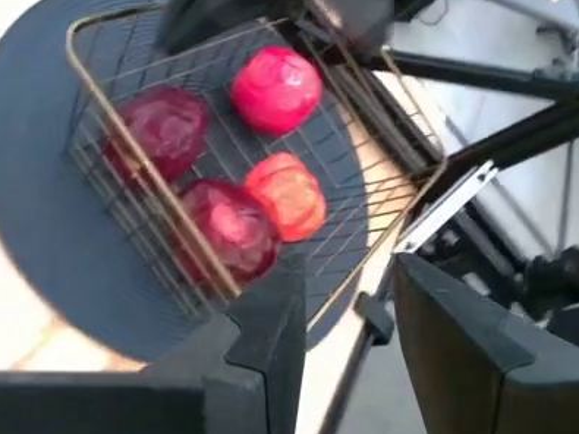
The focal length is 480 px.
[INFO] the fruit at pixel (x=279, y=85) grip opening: 8.0 centimeters
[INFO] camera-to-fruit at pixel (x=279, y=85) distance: 42.5 centimeters
